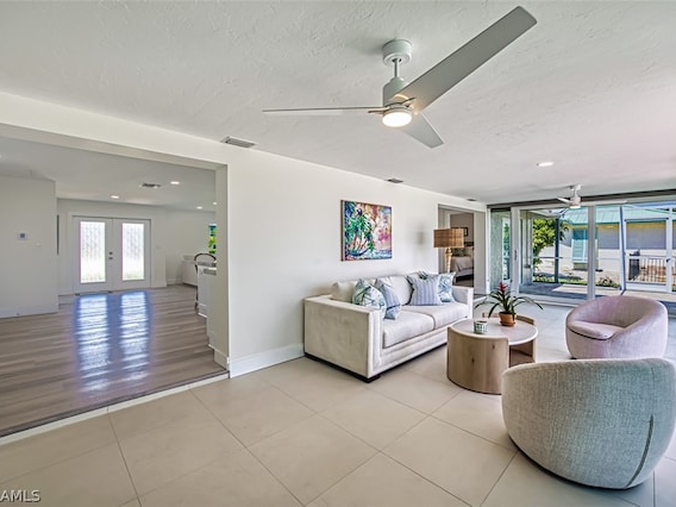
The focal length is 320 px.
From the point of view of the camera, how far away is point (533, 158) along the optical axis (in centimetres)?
399

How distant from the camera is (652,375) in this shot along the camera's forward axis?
1681 millimetres

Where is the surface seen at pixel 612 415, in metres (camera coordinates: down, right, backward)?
(0.87, 1.47, -1.73)

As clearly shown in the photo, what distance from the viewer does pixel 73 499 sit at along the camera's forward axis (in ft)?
5.71

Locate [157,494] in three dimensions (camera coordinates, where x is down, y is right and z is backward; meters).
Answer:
(1.33, -1.00, -1.78)

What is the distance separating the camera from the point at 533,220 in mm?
8202

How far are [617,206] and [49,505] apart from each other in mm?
9313

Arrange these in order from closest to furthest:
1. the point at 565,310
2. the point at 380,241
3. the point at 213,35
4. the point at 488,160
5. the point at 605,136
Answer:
the point at 213,35 → the point at 605,136 → the point at 488,160 → the point at 380,241 → the point at 565,310

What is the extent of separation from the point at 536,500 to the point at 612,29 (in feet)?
8.04

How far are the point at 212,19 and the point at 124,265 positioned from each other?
919cm

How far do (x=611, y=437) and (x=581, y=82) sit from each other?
2.15 meters

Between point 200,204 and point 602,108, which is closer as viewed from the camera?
point 602,108

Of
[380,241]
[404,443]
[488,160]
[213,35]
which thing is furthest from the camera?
[380,241]

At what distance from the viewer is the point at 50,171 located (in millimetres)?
5031

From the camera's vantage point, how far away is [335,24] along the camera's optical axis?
1541 mm

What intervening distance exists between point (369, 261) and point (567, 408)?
327cm

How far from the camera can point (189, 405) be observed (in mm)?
2783

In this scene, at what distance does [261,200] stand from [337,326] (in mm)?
1628

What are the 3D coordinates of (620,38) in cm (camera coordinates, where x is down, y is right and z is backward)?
(-110, 145, -167)

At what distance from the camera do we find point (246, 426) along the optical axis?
8.08 ft

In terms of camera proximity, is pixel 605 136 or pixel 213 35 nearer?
pixel 213 35

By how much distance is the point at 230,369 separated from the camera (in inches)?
132

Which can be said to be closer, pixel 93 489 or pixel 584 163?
pixel 93 489
